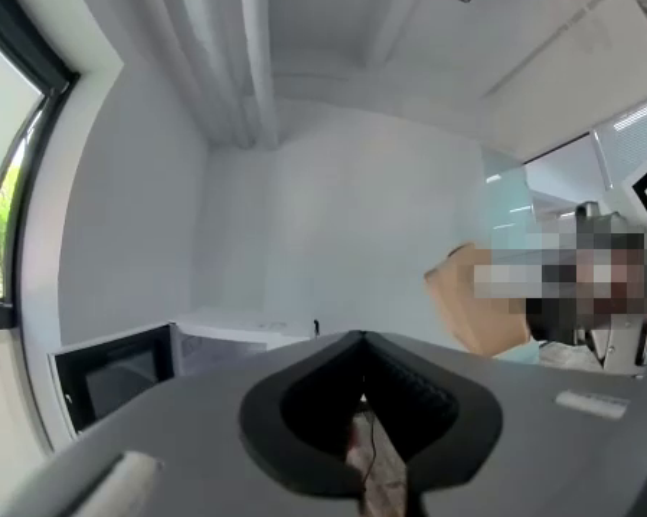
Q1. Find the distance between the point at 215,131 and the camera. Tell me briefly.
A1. The estimated depth of the point at 215,131 from the camera is 133.5 cm.

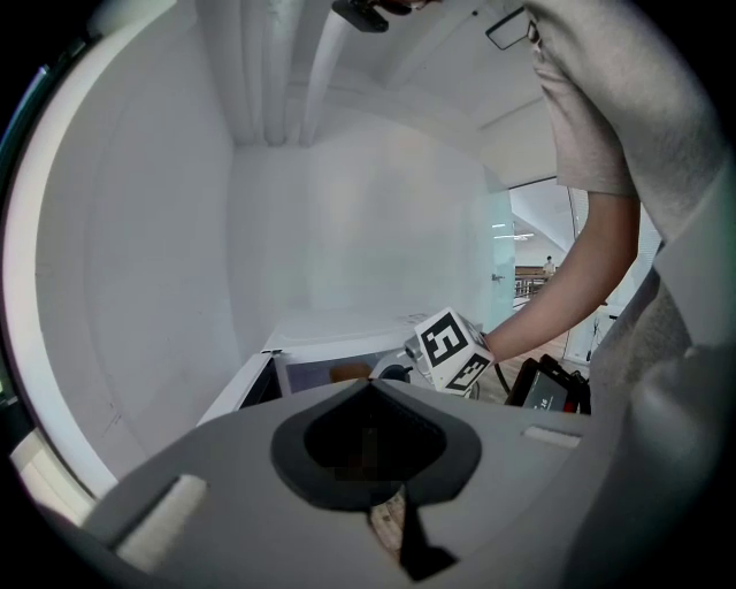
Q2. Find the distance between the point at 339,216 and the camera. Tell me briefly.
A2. The estimated depth of the point at 339,216 from the camera is 111.9 cm.

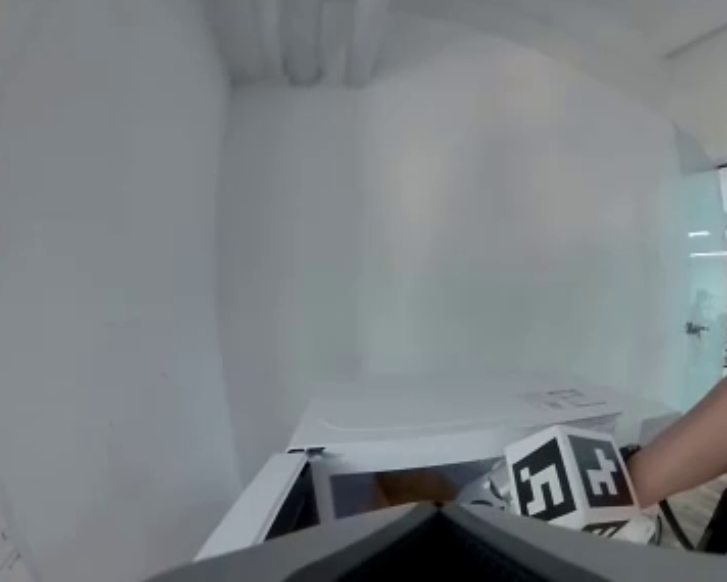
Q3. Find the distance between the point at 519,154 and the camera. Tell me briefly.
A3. The estimated depth of the point at 519,154 from the camera is 122.9 cm.

